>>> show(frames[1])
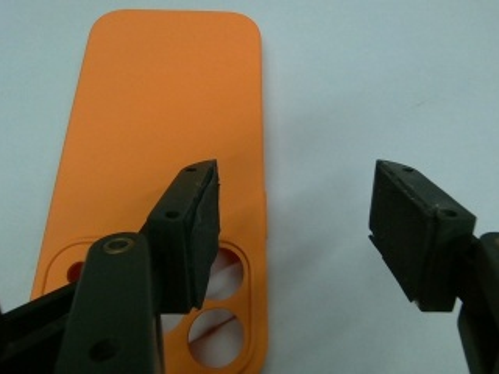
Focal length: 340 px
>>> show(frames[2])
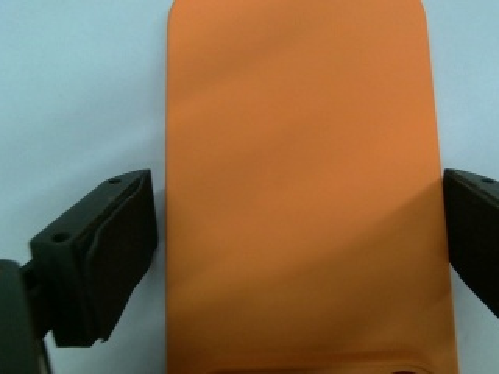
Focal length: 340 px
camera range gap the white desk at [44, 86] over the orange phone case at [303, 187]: 2.7 cm
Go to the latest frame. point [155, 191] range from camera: 10.3 cm
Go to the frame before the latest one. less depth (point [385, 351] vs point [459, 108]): point [385, 351]
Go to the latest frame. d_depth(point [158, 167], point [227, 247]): 2.1 cm
